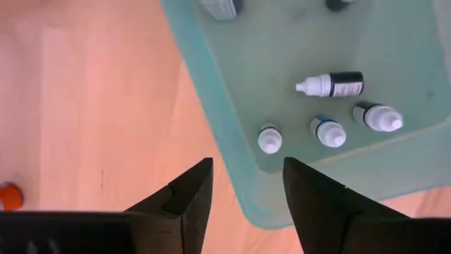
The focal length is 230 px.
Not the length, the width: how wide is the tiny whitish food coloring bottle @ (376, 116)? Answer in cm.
1.8
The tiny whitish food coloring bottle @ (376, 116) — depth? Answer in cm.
15.3
